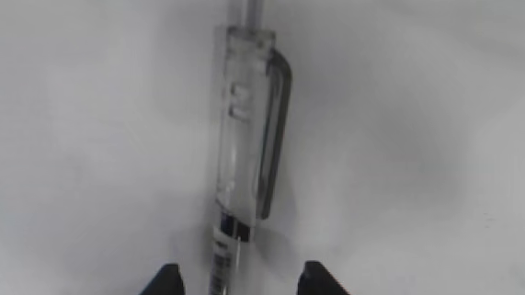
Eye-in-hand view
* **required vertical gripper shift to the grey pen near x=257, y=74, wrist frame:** Up by 5.3 centimeters
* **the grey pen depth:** 10.0 centimeters
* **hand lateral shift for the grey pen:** Right by 0.5 centimeters
